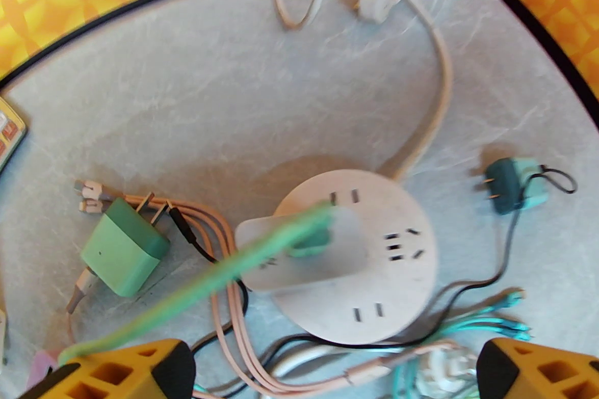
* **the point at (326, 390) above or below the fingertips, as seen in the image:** below
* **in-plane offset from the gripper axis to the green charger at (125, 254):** 105 mm left, 25 mm down
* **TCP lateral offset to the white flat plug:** 9 mm left
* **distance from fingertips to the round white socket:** 104 mm
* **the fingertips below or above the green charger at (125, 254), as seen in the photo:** below
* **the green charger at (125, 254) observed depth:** 164 mm
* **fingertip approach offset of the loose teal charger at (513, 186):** 138 mm
